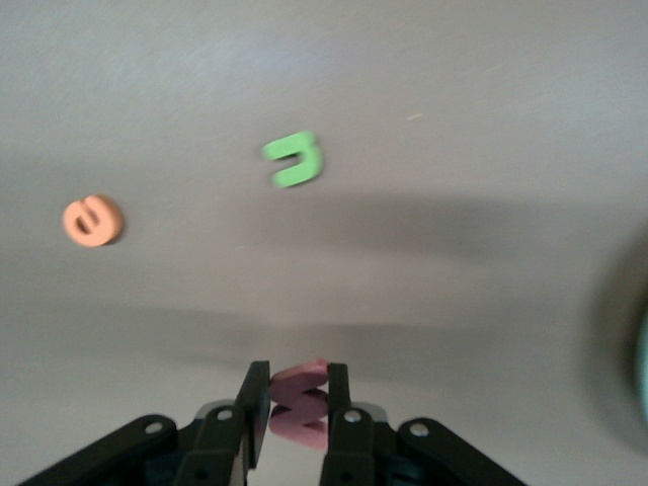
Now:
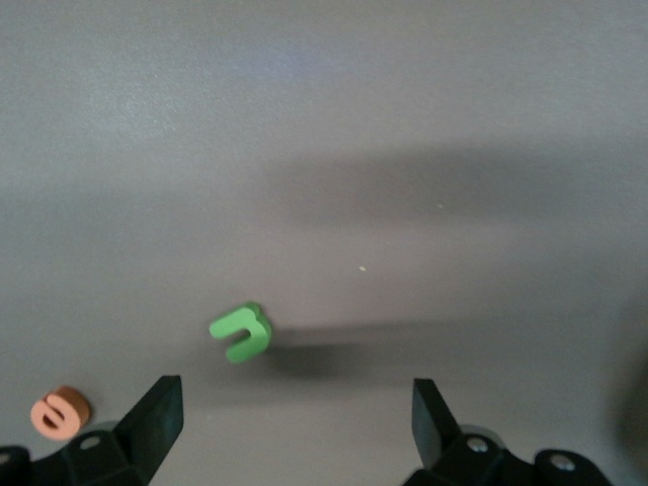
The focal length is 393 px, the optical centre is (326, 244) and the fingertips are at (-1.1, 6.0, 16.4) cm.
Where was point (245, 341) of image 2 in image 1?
[295, 166]
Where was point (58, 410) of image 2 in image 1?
[93, 213]
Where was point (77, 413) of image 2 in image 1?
[112, 219]
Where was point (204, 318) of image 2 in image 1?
[257, 143]
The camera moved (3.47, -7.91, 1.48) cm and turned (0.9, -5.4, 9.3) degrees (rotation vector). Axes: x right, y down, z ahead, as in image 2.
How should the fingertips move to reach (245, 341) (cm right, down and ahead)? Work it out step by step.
In image 1: (295, 166)
Lens distortion: small
With the camera's turn undone = (295, 166) rotated by (-0.9, 5.4, -9.3) degrees = (320, 176)
Parallax in y = 176 - 341 = -165 px
Pixels from centre = 176 - 244 = -68 px
Depth = (focal length * move down - pixels from centre * move ahead) / parallax = (393 * (-7.91) - (-68) * 1.48) / (-165) = (-3108.63 - (-100.64)) / (-165) = -3007.99 / (-165) = 18.2 cm
Right of the camera = (x - centre x) * depth / focal length = (245 - 326) * 18.2 / 393 = -3.8 cm
Down from the camera = (y - centre y) * depth / focal length = (341 - 244) * 18.2 / 393 = 4.5 cm
From the fingertips = (right, down, depth) - fingertips = (-3.8, 4.5, 18.2) - (-1.1, 6.0, 16.4) = (-2.7, -1.5, 1.8) cm
If I closed now, would that point be between the fingertips? no
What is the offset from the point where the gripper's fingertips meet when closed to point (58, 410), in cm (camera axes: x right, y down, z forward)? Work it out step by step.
In image 1: (93, 213)
Lens distortion: small
With the camera's turn undone = (93, 213) rotated by (-0.9, 5.4, -9.3) degrees = (139, 254)
Parallax in y = 254 - 410 = -156 px
Pixels from centre = 254 - 244 = 10 px
Depth = (focal length * move down - pixels from centre * move ahead) / parallax = (393 * (-7.91) - 10 * 1.48) / (-156) = (-3108.63 - 14.8) / (-156) = -3123.43 / (-156) = 20.0 cm
Right of the camera: about -13.8 cm
Down from the camera: about 8.6 cm
From the fingertips = (right, down, depth) - fingertips = (-13.8, 8.6, 20.0) - (-1.1, 6.0, 16.4) = (-12.7, 2.6, 3.6) cm
If I closed now, would that point be between the fingertips? no
